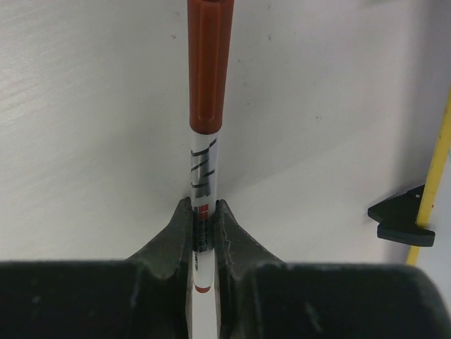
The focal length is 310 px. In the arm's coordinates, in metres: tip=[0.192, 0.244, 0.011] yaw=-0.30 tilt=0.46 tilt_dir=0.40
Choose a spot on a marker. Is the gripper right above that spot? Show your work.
Marker: pixel (217, 20)
Spot straight below the gripper: (202, 199)
Offset right in the image ≈ -0.006 m (measured parallel to the ground, though from here the point appears right of the landing spot)
Offset up in the image ≈ 0.086 m
Image right, in the arm's axes = (cos(yaw), sin(yaw)) = (cos(-0.30), sin(-0.30)) = (0.955, -0.296)
Image up, in the arm's axes = (-sin(yaw), cos(yaw)) = (0.296, 0.955)
Move = offset right * image right + offset up * image up = -0.006 * (0.955, -0.296) + 0.086 * (0.296, 0.955) = (0.020, 0.084) m
Target = tip + move = (0.192, 0.244) + (0.020, 0.084) = (0.212, 0.328) m
Distance to move = sqrt(0.020^2 + 0.084^2) = 0.086 m
Lined up (within 0.02 m)? 0.086 >= 0.02, so no
